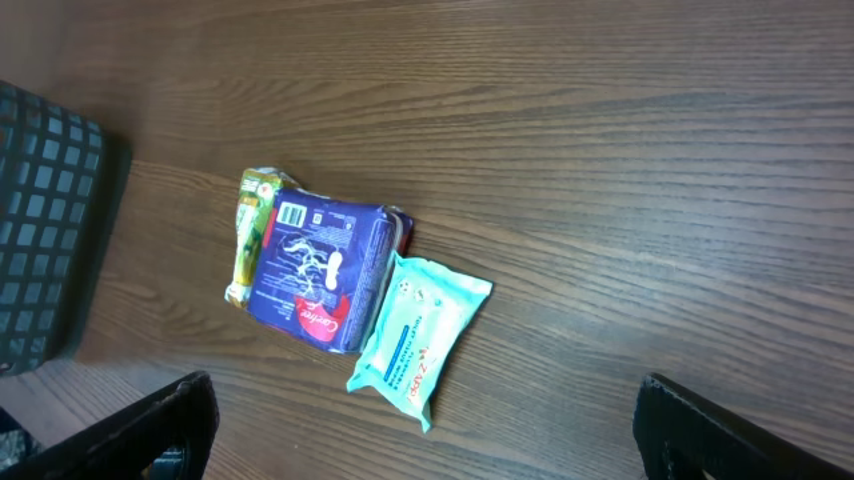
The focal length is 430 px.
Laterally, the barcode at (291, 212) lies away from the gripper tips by 119mm left.
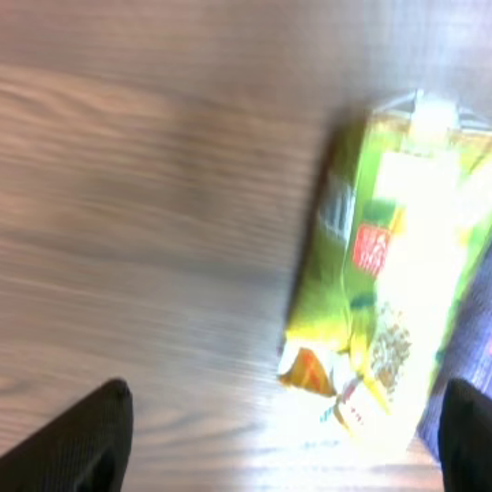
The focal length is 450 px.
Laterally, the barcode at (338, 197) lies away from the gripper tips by 23mm right.
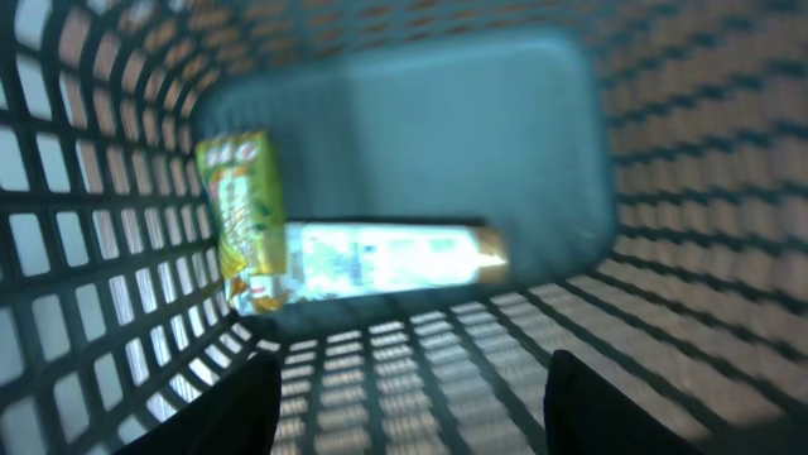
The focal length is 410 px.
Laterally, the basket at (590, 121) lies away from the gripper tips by 173mm right.
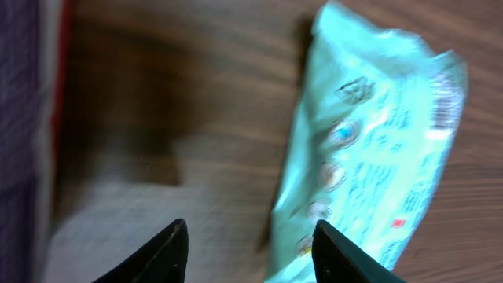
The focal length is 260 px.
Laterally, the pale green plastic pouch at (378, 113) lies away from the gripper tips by 57mm right.
